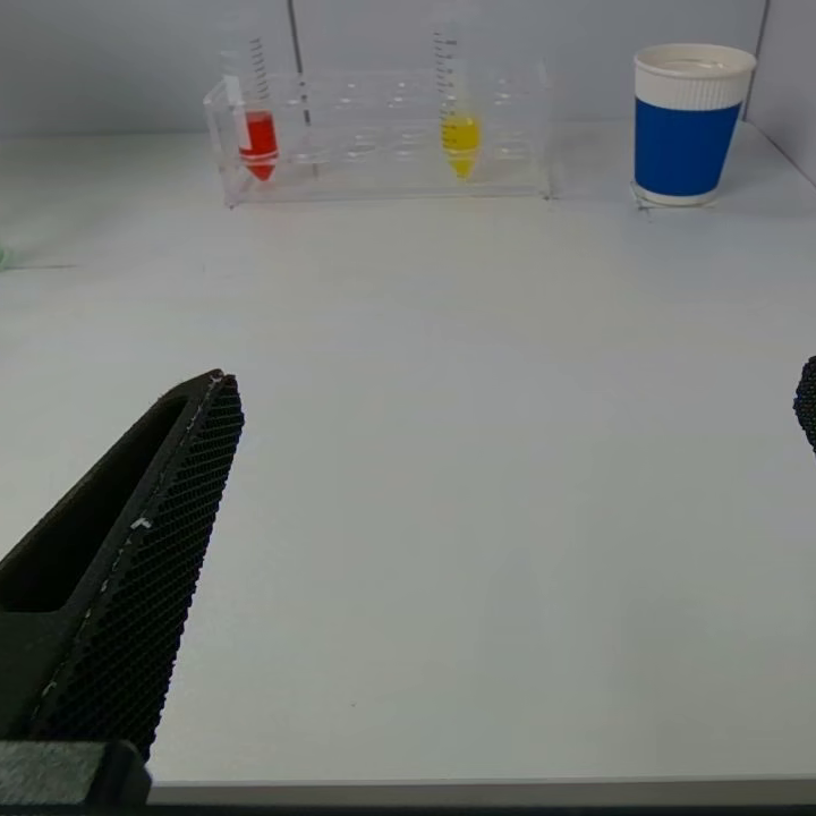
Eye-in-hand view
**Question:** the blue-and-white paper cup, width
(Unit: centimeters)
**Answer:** Looks like 6.3cm.

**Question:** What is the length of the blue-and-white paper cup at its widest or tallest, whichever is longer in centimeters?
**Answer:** Around 10.8cm, longest side.

